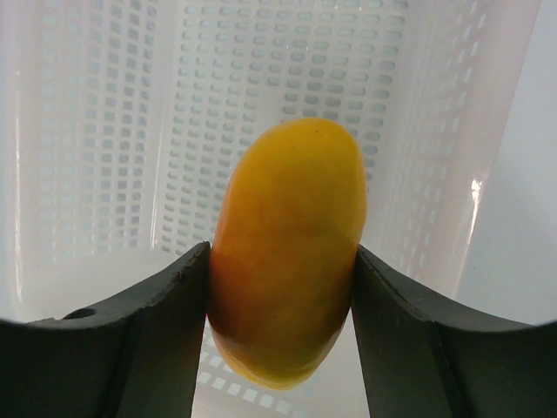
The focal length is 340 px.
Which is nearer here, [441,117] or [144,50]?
[441,117]

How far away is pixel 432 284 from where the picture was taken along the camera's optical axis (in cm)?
16.7

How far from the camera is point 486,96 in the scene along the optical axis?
0.505 ft

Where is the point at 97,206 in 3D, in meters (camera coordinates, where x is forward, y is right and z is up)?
(0.265, -0.145, 0.001)

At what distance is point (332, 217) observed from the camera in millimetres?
120

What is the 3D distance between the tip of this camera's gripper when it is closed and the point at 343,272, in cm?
3.5

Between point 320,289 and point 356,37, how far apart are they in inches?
8.40

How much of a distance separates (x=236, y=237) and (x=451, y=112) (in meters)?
0.131

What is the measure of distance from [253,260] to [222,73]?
0.738 ft

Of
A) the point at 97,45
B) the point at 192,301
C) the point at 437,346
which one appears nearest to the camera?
the point at 437,346

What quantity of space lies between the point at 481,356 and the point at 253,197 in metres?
0.083

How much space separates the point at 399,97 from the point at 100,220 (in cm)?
24.7

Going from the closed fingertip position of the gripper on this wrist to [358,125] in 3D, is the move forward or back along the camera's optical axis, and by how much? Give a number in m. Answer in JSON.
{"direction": "forward", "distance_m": 0.113}

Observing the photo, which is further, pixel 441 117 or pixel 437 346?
pixel 441 117

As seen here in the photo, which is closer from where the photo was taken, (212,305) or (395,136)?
(212,305)

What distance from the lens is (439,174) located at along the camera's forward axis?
17.8cm

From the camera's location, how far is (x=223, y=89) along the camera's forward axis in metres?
0.295

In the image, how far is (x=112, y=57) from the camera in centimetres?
24.9

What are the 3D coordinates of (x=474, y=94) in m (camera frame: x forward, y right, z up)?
(0.158, 0.090, 0.053)

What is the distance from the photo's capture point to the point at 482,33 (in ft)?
0.519

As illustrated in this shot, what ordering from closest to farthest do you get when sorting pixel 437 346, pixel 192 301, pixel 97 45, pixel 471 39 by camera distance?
pixel 437 346 < pixel 192 301 < pixel 471 39 < pixel 97 45

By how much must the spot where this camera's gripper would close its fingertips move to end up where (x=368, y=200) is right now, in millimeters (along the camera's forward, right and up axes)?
(113, 67, 22)

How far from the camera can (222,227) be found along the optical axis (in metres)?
0.126

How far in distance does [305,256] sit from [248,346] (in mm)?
41

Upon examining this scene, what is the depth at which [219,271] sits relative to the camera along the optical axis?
0.408ft

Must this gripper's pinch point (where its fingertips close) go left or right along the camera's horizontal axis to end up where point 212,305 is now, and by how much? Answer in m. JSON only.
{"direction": "left", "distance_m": 0.026}

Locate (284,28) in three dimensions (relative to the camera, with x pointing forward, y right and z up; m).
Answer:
(0.273, 0.001, 0.144)
